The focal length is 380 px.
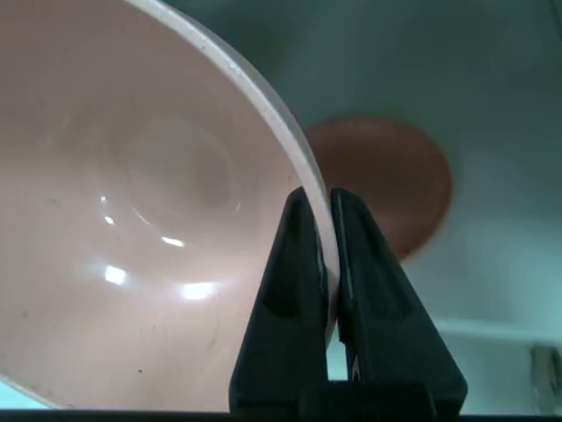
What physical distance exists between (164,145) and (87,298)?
0.081 meters

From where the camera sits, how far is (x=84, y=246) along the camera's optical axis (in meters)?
0.183

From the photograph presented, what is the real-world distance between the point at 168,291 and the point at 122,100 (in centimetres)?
8.8

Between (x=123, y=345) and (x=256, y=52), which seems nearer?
(x=123, y=345)

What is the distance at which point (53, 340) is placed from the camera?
0.567 ft

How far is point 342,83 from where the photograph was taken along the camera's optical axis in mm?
393

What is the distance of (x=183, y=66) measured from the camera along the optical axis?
134 mm

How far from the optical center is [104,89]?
15.3 cm

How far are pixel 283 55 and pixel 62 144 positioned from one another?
0.341 m

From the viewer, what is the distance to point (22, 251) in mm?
173

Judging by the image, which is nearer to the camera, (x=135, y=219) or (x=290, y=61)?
(x=135, y=219)

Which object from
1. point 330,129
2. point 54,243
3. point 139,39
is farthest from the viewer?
point 330,129

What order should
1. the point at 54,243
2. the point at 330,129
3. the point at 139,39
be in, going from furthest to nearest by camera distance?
the point at 330,129 → the point at 54,243 → the point at 139,39

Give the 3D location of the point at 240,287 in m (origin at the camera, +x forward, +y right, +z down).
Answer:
(0.168, -0.018, 0.034)

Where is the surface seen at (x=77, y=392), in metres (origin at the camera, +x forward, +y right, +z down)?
(0.167, -0.088, 0.079)

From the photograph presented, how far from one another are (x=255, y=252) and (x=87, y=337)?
0.088 metres

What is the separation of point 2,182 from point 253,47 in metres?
0.388

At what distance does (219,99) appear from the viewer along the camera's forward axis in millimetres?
139

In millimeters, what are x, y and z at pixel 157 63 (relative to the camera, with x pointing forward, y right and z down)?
(137, -44, -53)

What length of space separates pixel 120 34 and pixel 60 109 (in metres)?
0.049

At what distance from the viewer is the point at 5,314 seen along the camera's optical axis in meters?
0.168

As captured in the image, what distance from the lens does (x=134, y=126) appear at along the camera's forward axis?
0.163 m

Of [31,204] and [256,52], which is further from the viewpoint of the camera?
[256,52]
